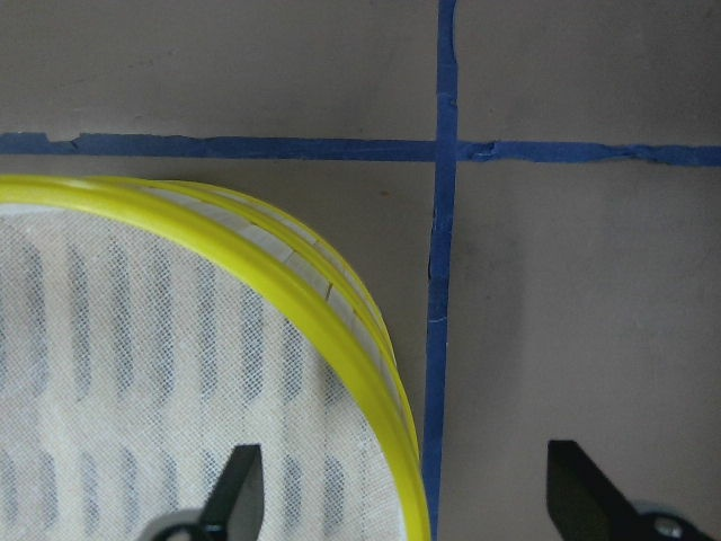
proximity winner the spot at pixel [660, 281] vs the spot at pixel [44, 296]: the spot at pixel [44, 296]
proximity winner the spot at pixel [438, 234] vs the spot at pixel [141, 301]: the spot at pixel [141, 301]
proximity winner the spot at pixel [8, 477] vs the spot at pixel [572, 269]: the spot at pixel [8, 477]
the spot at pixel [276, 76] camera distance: 24.3 cm
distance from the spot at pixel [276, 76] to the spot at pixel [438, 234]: 10.7 cm
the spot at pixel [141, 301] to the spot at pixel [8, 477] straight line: 8.0 cm
